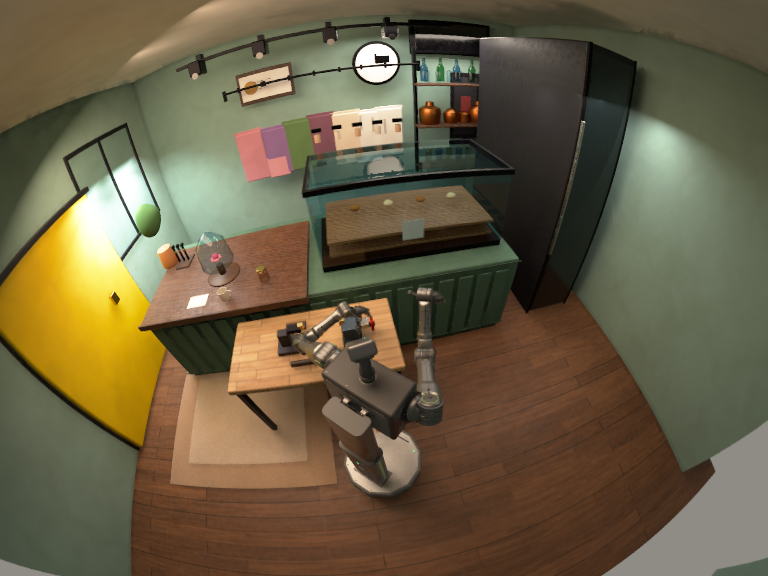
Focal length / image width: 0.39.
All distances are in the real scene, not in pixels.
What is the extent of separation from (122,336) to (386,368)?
301.6cm

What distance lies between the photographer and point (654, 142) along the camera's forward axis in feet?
5.34

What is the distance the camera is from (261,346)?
6.707 ft

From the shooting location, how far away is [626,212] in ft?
7.33

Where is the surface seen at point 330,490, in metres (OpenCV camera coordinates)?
(-0.432, 1.633, 1.980)

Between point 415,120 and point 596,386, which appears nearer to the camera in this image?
point 596,386

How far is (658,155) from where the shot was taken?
163.4 cm

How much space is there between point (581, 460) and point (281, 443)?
267.3 cm

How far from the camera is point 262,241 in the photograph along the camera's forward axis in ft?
9.18

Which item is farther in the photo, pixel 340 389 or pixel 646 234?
pixel 646 234

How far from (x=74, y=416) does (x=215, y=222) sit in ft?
11.63

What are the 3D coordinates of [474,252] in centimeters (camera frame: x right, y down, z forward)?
(79.8, -31.3, 251.9)

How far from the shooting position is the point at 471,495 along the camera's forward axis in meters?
1.87

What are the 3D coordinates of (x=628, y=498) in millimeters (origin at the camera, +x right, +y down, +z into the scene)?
(2165, 1864, 1497)

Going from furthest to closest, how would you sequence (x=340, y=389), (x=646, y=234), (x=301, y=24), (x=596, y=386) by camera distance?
(x=301, y=24)
(x=596, y=386)
(x=646, y=234)
(x=340, y=389)

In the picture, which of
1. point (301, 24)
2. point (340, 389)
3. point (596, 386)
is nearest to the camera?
point (340, 389)

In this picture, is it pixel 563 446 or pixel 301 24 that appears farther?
pixel 301 24

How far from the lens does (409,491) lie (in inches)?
76.83

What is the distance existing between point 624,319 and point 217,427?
436.7 centimetres

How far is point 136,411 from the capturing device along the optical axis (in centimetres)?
219.1

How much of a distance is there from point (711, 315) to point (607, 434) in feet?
4.77

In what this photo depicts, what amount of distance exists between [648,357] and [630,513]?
1.57m

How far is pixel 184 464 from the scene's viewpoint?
80.00 inches
